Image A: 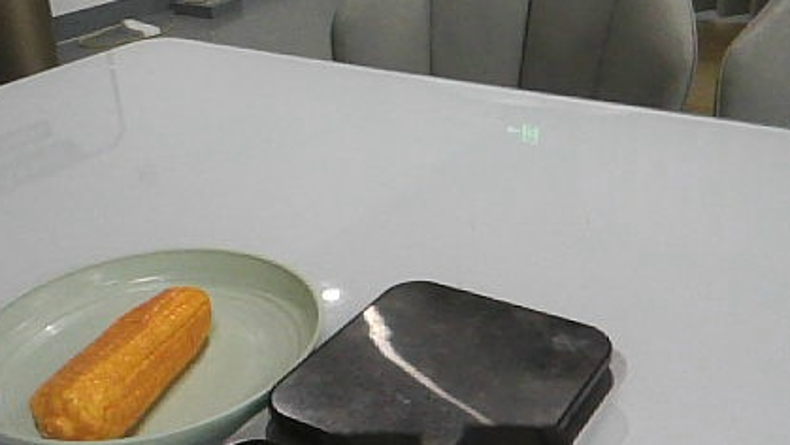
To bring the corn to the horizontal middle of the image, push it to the right.
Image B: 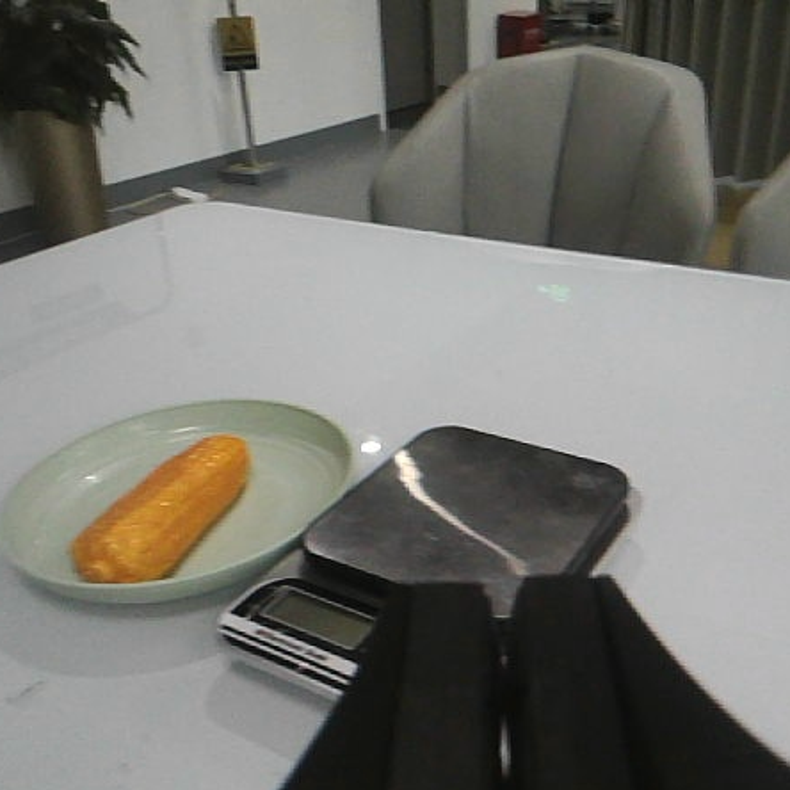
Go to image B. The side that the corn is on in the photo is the left.
